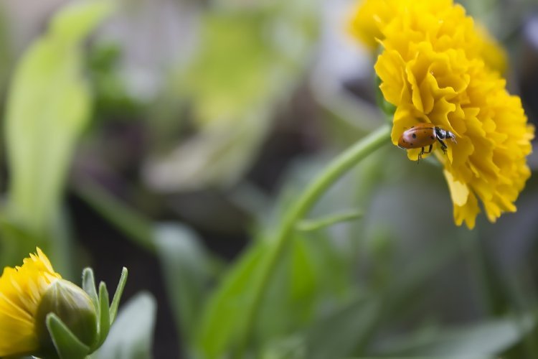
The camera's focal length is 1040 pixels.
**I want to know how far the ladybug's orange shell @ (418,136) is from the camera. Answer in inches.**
It's about 4.3 in away.

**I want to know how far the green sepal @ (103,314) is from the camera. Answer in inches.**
It's about 4.4 in away.

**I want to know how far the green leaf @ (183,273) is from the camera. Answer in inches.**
It's about 7.3 in away.

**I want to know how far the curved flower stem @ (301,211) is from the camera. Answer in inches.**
It's about 5.3 in away.

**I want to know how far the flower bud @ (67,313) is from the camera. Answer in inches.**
It's about 4.3 in away.

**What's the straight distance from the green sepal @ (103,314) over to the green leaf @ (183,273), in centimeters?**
It's about 7.4 cm.

